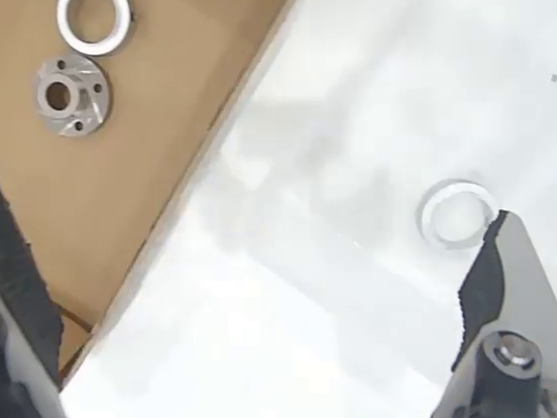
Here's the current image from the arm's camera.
Tell me if the flanged hub at pixel x=75, y=95 is wider than 8 cm.
=> No.
Depth of the flanged hub at pixel x=75, y=95 from the viewer in centimetres?
=> The depth at the flanged hub at pixel x=75, y=95 is 31.0 cm.
